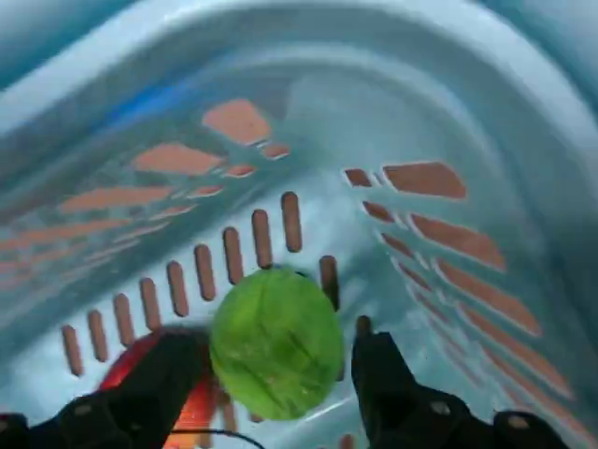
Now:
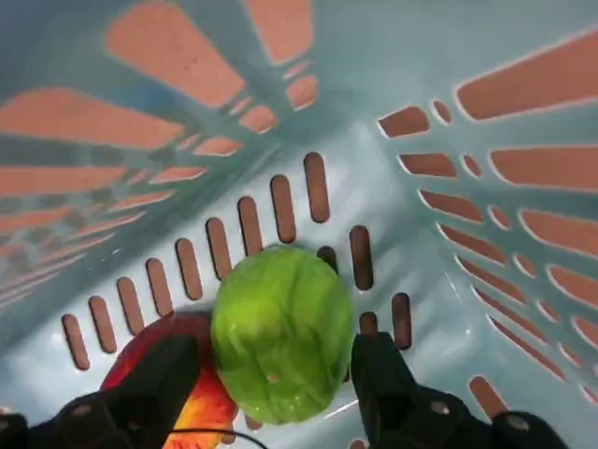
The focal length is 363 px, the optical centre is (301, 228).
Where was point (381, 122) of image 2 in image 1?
[346, 171]
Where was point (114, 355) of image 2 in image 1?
[107, 363]
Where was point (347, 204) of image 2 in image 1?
[317, 237]
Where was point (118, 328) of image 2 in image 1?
[111, 340]
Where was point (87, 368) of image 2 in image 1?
[81, 374]
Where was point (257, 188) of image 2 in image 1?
[240, 220]
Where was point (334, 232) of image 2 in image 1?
[306, 260]
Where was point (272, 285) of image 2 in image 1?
[245, 308]
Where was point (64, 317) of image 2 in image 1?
[63, 328]
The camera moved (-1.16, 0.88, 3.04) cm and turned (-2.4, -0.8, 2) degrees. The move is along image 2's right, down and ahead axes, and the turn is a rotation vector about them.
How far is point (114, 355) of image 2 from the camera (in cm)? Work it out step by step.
Same point in image 1: (107, 363)
Lens distortion: small
With the camera's turn undone = (107, 363) rotated by (2.4, 0.8, -2) degrees = (121, 351)
Shift in x = 121 - 114 = 7 px, too small to triangulate
Depth by eye ~ 22.1 cm
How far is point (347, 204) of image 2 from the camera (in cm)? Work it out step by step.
Same point in image 1: (317, 237)
Lens distortion: small
With the camera's turn undone = (317, 237) rotated by (2.4, 0.8, -2) degrees = (322, 221)
Shift in x = 322 - 347 = -25 px
Pixels from centre = 322 - 301 = 21 px
Depth = (focal length * move right - pixels from centre * move ahead) / shift = (363 * (-1.16) - 21 * 3.04) / (-25) = (-421.08 - 63.84) / (-25) = -484.92 / (-25) = 19.4 cm
